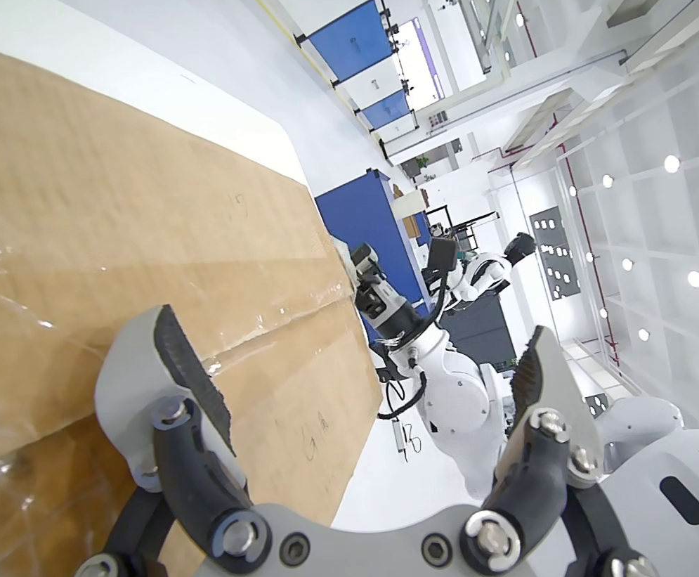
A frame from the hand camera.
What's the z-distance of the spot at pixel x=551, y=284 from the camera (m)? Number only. 7.21
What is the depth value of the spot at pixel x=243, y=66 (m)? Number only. 2.55
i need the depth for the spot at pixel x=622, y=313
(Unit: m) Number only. 6.43
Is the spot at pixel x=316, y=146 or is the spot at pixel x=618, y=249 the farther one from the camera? spot at pixel x=618, y=249
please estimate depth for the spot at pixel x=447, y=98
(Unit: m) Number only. 6.09
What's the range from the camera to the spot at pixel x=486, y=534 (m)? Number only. 0.05
